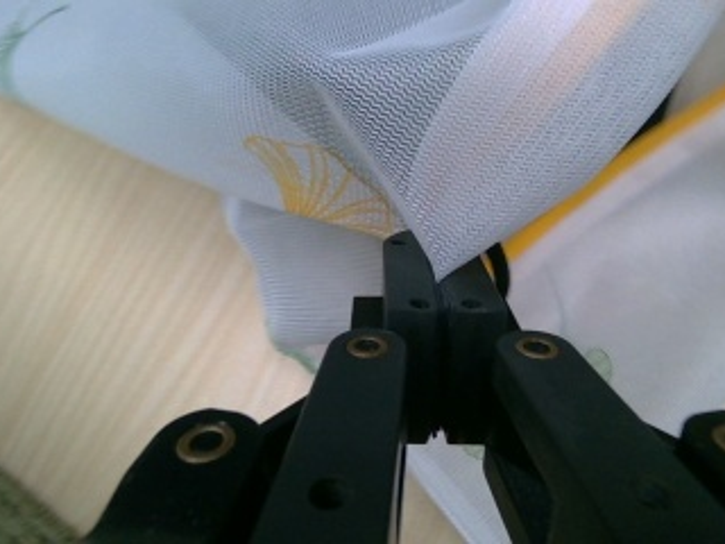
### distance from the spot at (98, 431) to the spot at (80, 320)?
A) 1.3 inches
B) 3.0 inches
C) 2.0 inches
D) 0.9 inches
C

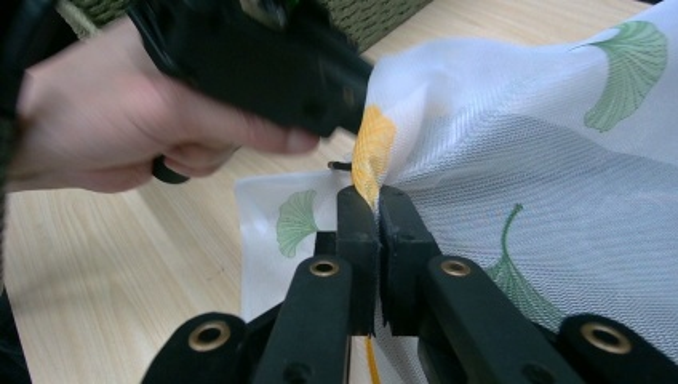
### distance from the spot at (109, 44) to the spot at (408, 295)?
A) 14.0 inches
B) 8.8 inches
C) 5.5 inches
C

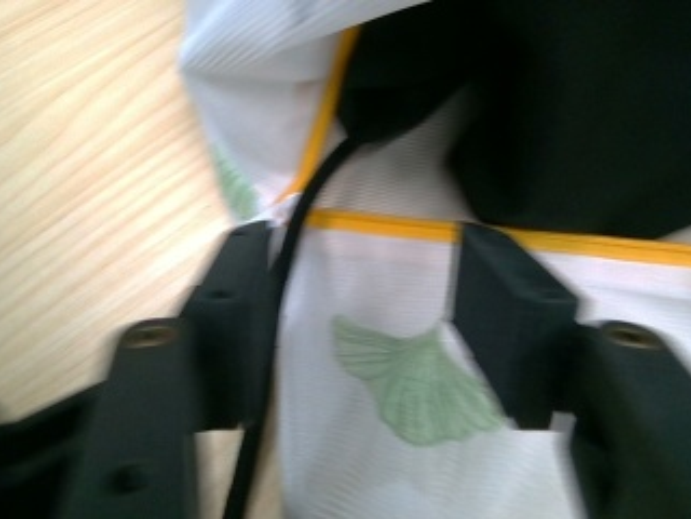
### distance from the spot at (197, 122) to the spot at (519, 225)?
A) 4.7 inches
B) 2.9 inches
A

